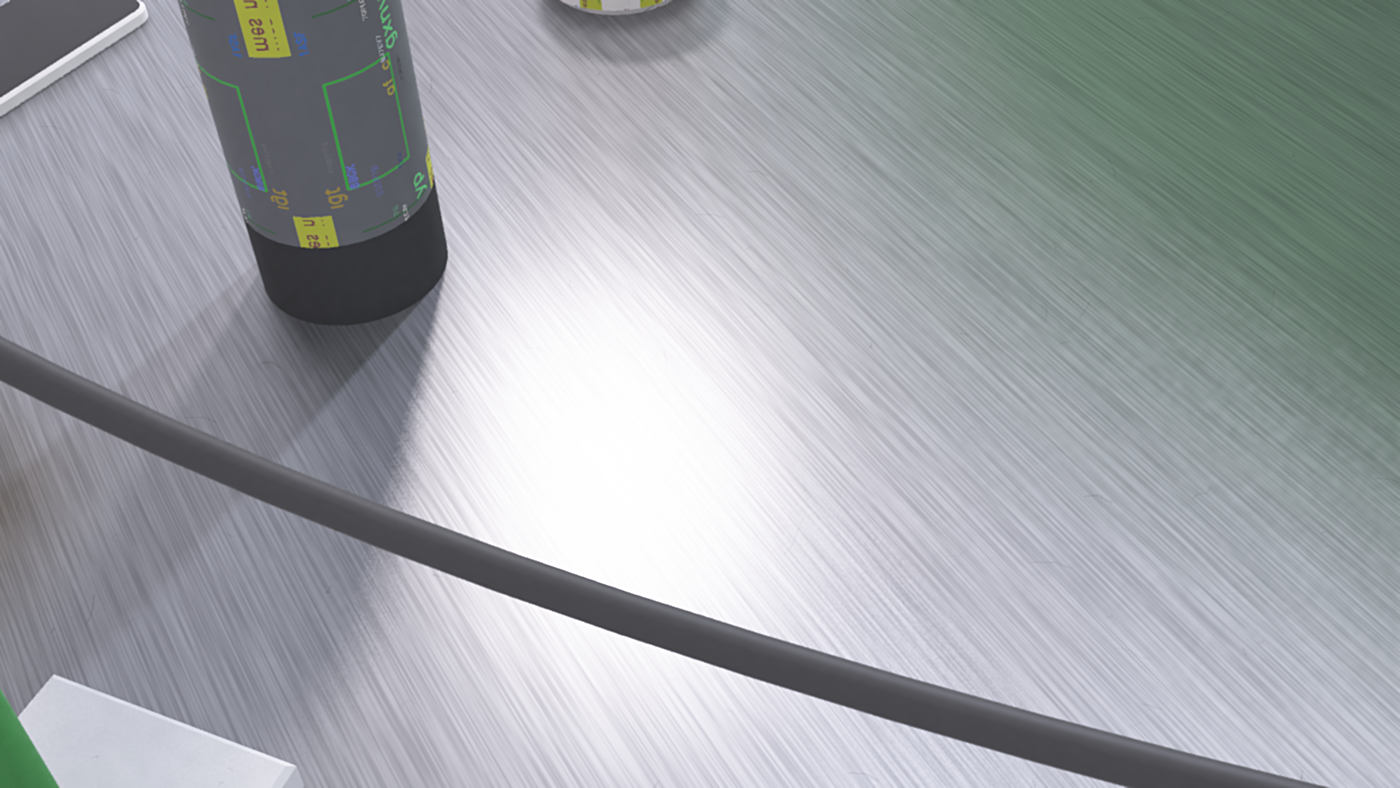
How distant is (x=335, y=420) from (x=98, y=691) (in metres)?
0.138

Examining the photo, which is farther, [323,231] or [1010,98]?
[1010,98]

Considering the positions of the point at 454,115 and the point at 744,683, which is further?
the point at 454,115

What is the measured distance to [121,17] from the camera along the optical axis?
2.561 feet

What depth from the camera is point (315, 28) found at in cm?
53.6

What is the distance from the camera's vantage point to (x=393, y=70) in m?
0.570

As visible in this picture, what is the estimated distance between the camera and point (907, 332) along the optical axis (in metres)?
0.613

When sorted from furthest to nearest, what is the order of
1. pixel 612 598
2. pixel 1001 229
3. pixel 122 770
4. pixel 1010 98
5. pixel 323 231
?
pixel 1010 98 > pixel 1001 229 > pixel 323 231 > pixel 122 770 > pixel 612 598

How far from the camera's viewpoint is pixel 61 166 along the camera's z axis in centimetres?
70.9

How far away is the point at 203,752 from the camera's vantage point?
0.472 m

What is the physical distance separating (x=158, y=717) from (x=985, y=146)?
1.363 ft

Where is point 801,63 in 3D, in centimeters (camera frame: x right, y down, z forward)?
(4.8, -15.6, 74.7)

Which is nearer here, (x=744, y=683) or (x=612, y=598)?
(x=612, y=598)

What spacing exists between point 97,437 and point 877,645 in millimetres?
298

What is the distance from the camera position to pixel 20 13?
0.786 m

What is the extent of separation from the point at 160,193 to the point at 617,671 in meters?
0.331

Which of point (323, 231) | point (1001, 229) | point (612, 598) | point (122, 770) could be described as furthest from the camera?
point (1001, 229)

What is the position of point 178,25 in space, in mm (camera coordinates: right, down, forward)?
(-259, -183, 789)

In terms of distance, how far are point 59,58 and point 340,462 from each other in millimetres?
313

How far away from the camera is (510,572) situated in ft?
0.791

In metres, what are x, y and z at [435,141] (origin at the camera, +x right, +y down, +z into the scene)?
(-0.119, -0.113, 0.712)

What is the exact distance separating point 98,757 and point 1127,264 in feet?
1.376

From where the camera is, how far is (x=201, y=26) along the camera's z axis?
54.0 centimetres
